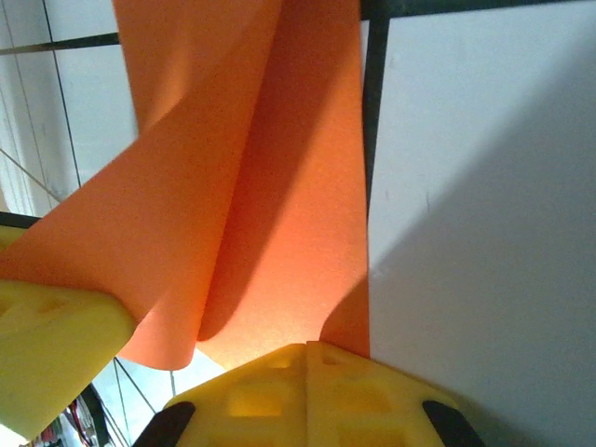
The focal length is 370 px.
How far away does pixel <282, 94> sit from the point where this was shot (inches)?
around 3.1 in
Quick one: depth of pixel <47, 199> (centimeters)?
around 29.8 cm
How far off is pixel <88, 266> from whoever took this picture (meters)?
around 0.090 m
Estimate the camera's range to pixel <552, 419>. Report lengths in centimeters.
around 5.6 cm
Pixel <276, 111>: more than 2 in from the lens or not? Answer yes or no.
yes
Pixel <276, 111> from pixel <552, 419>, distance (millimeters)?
around 74 mm
